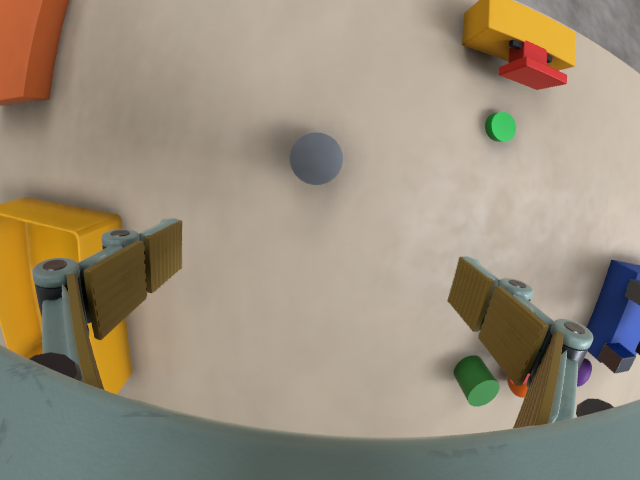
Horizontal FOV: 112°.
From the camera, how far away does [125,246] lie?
0.463ft

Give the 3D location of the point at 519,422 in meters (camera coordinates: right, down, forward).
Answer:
(0.068, 0.062, 0.085)

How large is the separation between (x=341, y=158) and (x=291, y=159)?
0.049 m

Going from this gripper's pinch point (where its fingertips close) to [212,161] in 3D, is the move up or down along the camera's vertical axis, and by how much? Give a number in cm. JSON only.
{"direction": "up", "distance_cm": 11.0}

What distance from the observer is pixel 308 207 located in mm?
391

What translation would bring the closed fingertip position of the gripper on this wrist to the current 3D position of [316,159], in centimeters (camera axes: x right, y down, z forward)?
(-0.3, -9.3, 11.3)

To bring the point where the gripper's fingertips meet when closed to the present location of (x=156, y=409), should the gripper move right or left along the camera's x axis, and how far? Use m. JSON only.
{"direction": "left", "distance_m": 0.018}

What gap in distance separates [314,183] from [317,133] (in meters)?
0.050

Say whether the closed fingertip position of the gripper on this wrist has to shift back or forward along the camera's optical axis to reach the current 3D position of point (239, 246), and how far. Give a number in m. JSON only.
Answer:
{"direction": "forward", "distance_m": 0.204}

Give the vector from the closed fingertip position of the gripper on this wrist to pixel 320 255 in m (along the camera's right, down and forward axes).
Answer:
(0.001, 0.005, 0.208)

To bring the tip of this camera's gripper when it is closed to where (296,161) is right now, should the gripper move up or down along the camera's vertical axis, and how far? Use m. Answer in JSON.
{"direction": "up", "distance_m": 0.091}

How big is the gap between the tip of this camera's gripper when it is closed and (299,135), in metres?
0.218

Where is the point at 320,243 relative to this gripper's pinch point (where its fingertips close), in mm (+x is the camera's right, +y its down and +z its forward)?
(1, -10, 204)

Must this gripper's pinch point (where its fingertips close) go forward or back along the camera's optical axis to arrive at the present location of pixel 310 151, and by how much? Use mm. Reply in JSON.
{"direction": "forward", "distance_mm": 111}

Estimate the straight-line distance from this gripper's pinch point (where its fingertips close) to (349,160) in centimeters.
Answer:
21.0

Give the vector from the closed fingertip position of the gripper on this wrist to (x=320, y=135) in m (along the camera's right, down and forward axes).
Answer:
(0.000, -0.116, 0.107)

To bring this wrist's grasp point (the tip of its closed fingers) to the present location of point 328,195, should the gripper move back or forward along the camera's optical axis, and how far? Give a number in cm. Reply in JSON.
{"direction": "forward", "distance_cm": 18.8}

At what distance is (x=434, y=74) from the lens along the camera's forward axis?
346 mm

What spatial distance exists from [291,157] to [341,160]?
0.049 m

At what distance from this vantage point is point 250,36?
1.095 ft
